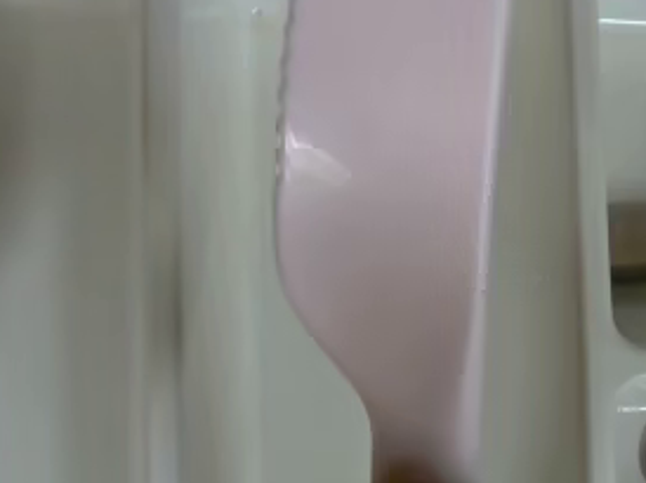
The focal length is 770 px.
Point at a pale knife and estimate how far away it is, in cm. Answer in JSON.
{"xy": [397, 130], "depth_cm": 7.7}
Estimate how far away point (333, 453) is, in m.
0.187
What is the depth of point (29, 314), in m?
0.178
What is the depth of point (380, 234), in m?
0.080
